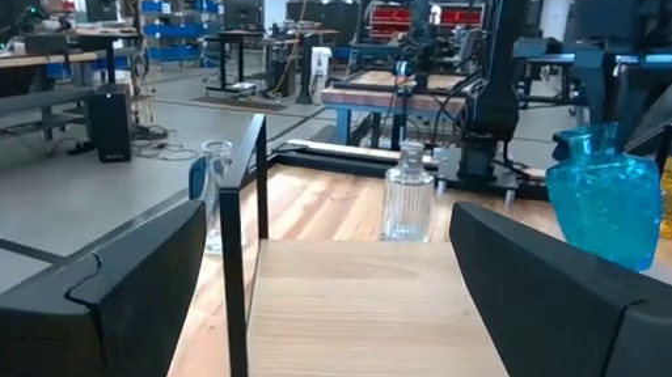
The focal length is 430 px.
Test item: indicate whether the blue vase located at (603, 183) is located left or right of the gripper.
right

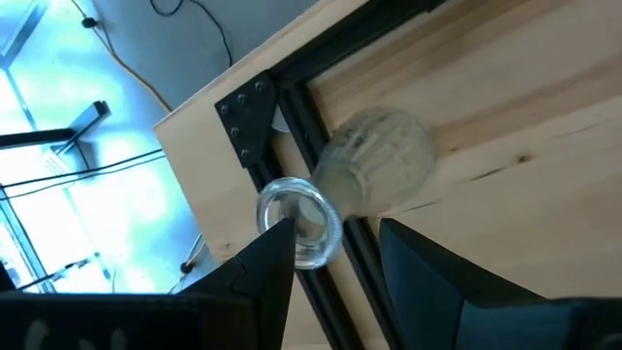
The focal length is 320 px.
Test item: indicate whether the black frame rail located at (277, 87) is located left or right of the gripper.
left

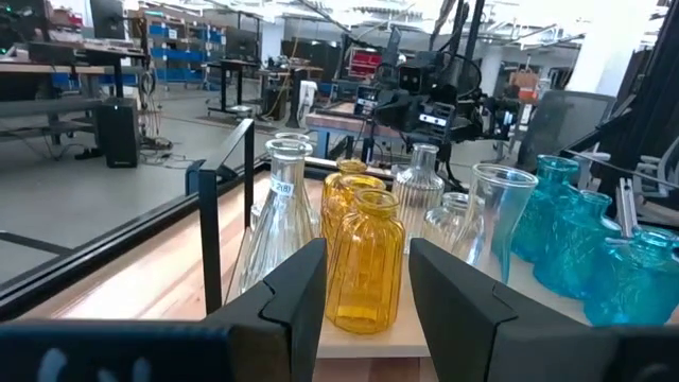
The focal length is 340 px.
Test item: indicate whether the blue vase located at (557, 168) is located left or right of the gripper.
right

